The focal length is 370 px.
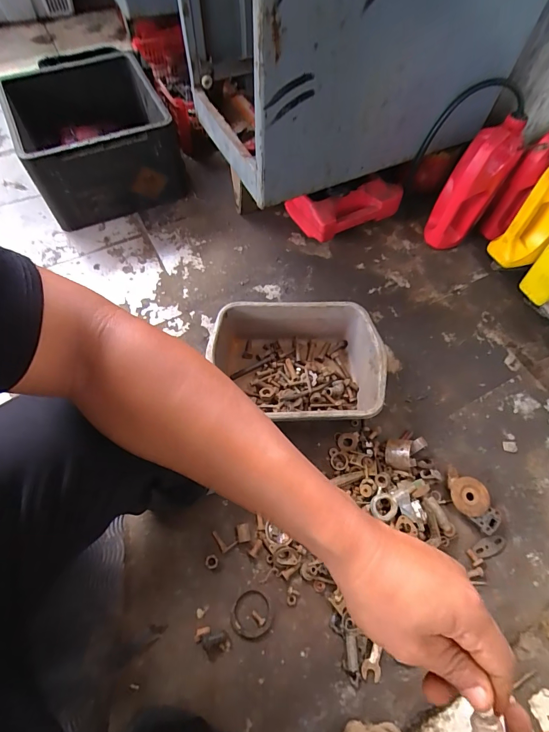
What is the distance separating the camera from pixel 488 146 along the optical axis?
72.9cm

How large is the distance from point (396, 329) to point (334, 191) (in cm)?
35.9

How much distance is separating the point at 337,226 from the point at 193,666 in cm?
92.9

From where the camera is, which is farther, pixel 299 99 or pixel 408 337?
pixel 408 337

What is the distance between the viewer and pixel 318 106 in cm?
64.5

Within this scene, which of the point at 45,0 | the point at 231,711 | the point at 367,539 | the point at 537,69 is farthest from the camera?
the point at 45,0

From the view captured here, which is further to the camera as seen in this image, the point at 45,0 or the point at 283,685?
the point at 45,0

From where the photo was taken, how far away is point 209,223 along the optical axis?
98.7cm

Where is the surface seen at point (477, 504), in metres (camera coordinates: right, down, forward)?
(0.381, 0.260, 0.686)

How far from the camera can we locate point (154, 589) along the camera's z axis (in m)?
0.63

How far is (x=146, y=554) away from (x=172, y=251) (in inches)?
27.71

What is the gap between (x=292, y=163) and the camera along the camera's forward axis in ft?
2.44

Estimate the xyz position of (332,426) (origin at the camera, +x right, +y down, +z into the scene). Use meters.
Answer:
(0.123, 0.129, 0.779)

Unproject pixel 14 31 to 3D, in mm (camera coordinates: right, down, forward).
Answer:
(-841, -1080, 1181)

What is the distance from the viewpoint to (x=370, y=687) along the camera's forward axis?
57.5 centimetres

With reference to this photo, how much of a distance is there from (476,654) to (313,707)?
49.5cm

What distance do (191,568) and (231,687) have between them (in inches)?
7.12

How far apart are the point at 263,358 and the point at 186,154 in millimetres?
671

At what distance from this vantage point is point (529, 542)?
0.67m

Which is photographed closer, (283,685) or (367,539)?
(367,539)

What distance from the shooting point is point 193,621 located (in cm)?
60.6

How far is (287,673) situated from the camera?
1.925ft

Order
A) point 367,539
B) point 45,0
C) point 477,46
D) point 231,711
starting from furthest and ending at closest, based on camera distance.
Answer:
1. point 45,0
2. point 477,46
3. point 231,711
4. point 367,539
